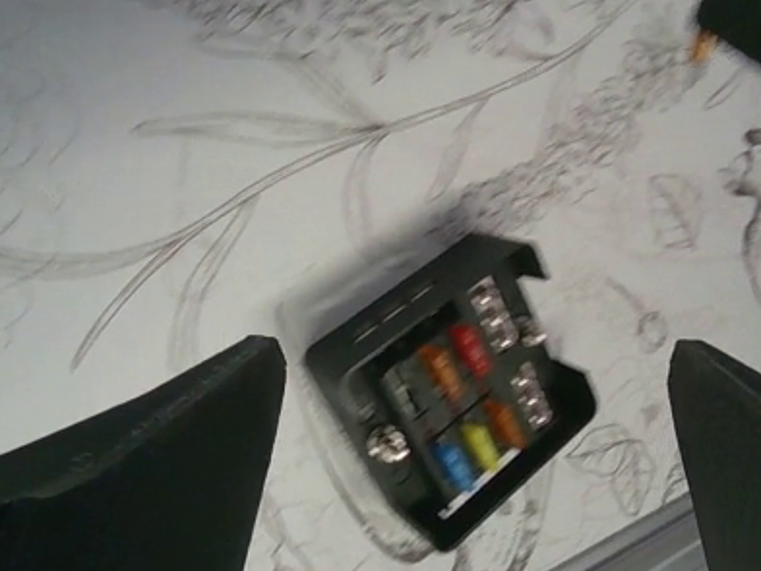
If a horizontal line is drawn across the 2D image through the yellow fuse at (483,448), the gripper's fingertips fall above it.
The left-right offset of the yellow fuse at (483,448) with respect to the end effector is 0.7 centimeters right.
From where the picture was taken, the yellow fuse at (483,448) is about 27.5 centimeters away.
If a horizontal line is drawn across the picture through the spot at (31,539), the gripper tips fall above it.
